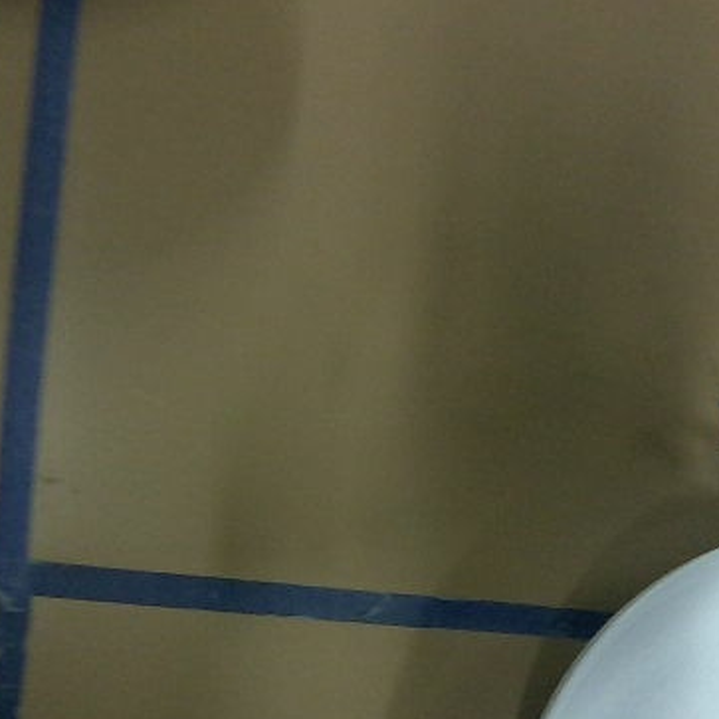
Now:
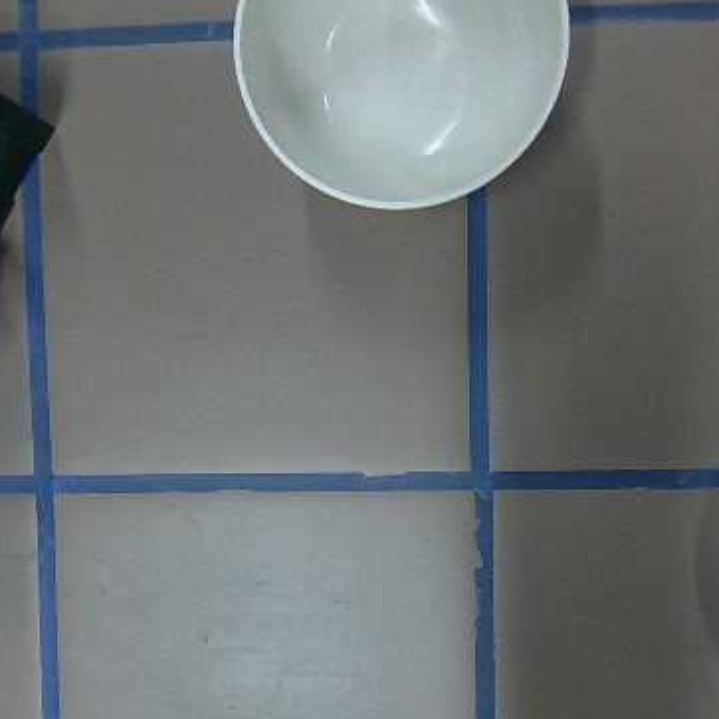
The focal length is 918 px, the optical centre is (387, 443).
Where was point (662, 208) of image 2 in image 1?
[408, 139]
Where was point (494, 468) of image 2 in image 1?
[36, 555]
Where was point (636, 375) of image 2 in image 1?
[324, 420]
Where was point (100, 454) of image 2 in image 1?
out of view
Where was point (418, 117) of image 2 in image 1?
out of view
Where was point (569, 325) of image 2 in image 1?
[218, 312]
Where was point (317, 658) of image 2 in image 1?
out of view
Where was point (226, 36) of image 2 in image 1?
out of view
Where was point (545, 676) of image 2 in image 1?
out of view
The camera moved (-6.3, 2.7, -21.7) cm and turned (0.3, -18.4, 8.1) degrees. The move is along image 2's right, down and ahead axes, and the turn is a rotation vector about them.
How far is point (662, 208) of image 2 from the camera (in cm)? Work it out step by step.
Match in image 1: (408, 139)
Lens distortion: small
Corrected for the turn = (408, 139) rotated by (-0.3, 18.4, -8.1) degrees = (668, 107)
Shift in y = 107 - 208 = -101 px
Pixels from centre = 107 - 443 = -336 px
Depth = (focal length * move down - pixels from centre * move ahead) / shift = (918 * 2.7 - (-336) * (-21.7)) / (-101) = (2478.6 - 7291.2) / (-101) = -4812.6 / (-101) = 47.6 cm
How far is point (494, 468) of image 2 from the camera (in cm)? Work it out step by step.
Match in image 1: (36, 555)
Lens distortion: small
Corrected for the turn = (36, 555) rotated by (-0.3, 18.4, -8.1) degrees = (363, 578)
Shift in x = 363 - 494 = -131 px
Pixels from centre = 363 - 387 = -24 px
Depth = (focal length * move right - pixels from centre * move ahead) / shift = (918 * (-6.3) - (-24) * (-21.7)) / (-131) = (-5783.4 - 520.8) / (-131) = -6304.2 / (-131) = 48.1 cm
